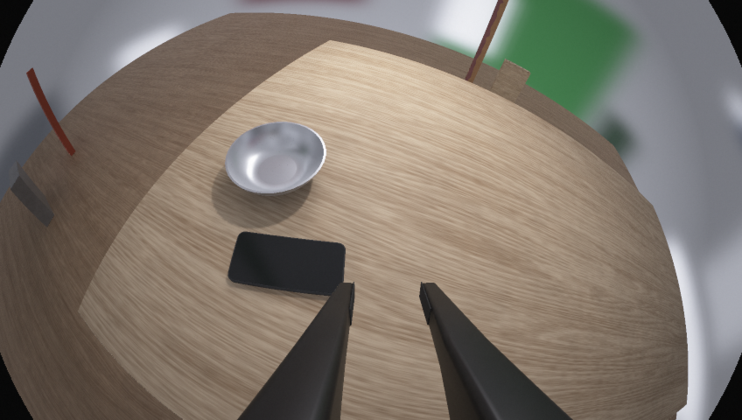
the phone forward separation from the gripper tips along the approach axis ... 125 millimeters.
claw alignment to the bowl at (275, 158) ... 166 millimeters left, 72 millimeters up.
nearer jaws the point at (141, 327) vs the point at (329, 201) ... The point at (329, 201).
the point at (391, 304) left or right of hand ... Right.
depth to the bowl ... 372 millimeters.
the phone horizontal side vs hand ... Left.
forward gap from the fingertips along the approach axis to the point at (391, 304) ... 117 millimeters.
